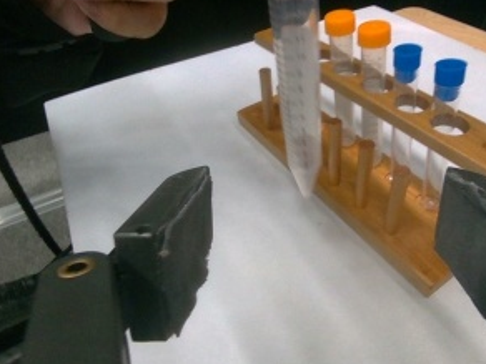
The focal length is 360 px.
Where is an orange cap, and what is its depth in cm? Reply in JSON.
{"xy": [373, 30], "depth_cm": 22.4}
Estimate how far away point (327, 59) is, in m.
0.29
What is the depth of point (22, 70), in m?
0.25
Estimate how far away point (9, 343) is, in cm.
26.4
